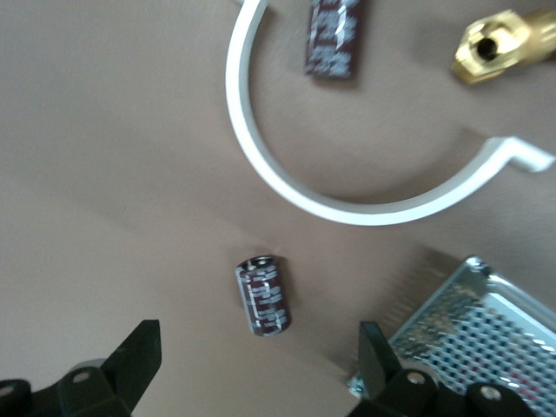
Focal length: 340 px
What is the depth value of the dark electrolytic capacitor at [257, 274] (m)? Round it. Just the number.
0.22

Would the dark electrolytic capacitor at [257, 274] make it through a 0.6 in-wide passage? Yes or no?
no

